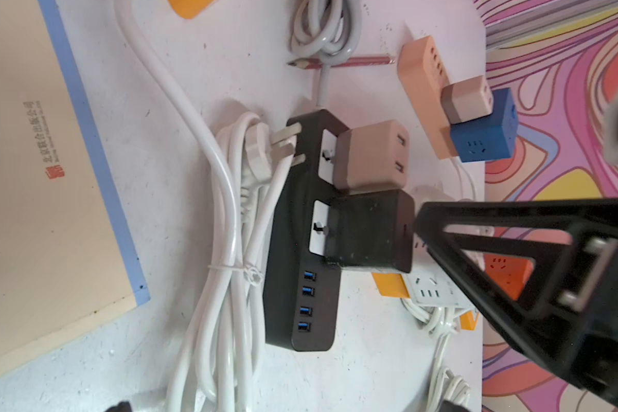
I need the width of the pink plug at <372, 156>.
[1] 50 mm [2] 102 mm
[1] 50 mm
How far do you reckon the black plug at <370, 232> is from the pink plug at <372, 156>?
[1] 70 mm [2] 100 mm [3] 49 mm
[3] 49 mm
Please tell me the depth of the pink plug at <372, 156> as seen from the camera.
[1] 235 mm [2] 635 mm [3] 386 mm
[1] 235 mm
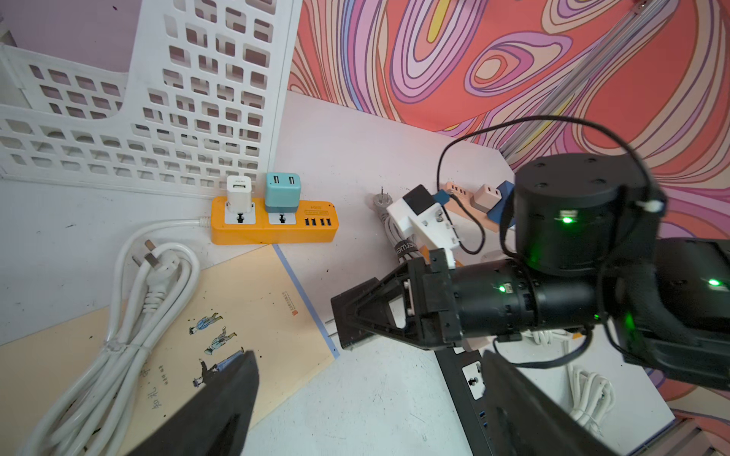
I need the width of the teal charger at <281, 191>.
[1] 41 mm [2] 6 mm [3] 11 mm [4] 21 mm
[1] 41 mm
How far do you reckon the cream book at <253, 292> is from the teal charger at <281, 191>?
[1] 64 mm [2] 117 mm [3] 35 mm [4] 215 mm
[2] 117 mm
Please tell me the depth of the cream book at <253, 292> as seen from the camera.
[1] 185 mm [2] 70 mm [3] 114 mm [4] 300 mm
[4] 300 mm
